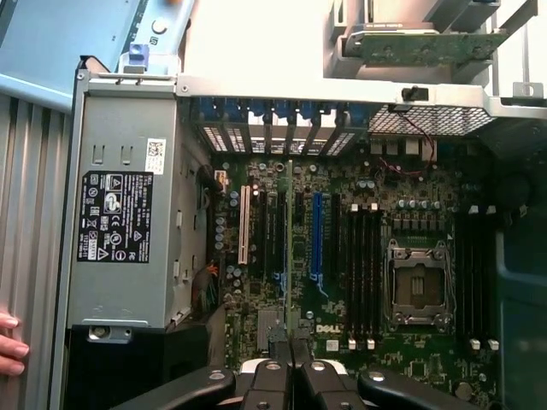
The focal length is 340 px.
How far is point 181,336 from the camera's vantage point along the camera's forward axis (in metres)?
0.239

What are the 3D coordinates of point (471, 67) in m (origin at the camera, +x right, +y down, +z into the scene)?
(0.232, -0.165, 0.390)

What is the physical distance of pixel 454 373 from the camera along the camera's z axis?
1.217ft

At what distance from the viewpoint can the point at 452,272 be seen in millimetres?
378

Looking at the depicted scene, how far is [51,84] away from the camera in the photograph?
38.0 cm

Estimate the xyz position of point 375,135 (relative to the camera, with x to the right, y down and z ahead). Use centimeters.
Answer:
(11.0, -7.9, 36.1)

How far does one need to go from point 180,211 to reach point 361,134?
0.169m

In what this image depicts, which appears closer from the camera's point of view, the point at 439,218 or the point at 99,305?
the point at 99,305

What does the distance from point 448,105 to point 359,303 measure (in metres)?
0.225

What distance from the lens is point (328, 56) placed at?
41.4cm

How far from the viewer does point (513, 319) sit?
13.93 inches

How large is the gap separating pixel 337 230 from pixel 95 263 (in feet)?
0.806

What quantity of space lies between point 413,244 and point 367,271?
6.2 centimetres

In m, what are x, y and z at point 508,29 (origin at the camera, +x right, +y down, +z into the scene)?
(0.239, -0.182, 0.338)

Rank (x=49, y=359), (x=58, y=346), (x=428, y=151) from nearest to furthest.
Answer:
(x=58, y=346)
(x=428, y=151)
(x=49, y=359)

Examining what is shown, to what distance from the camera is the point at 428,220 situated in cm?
38.3

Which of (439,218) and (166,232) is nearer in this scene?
(166,232)

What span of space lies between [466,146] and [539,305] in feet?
0.575

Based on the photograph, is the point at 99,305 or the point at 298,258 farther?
the point at 298,258

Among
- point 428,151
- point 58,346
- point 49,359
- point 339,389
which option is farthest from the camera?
point 49,359

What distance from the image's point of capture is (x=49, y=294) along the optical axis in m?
0.390

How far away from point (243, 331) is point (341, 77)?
321mm

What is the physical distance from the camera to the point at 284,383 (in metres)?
0.088
